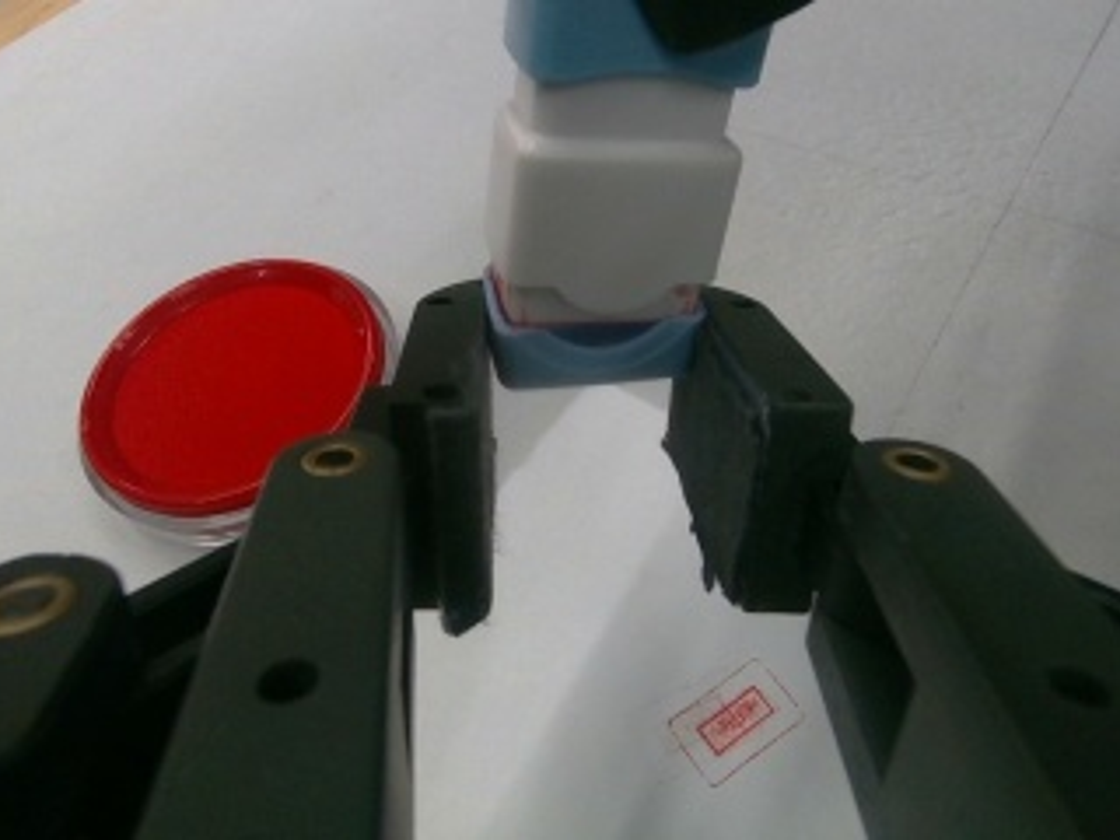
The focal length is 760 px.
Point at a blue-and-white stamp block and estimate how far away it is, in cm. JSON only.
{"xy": [614, 194], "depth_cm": 8.9}
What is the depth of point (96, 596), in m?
0.061
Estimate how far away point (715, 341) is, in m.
0.097
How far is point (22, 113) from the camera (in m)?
0.297
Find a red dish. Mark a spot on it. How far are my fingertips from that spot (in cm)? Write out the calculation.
Where the fingertips would meet: at (565, 387), depth ≈ 10.8 cm
Red dish: at (236, 386), depth ≈ 18.6 cm
Forward = object depth - fingertip depth = 18.6 - 10.8 = 7.8 cm
Right of the fingertips ≈ -7.7 cm
Down from the fingertips ≈ -0.4 cm
Straight-line distance = sqrt(forward^2 + right^2 + down^2) = sqrt(7.8^2 + (-7.7)^2 + (-0.4)^2) = 11.0 cm
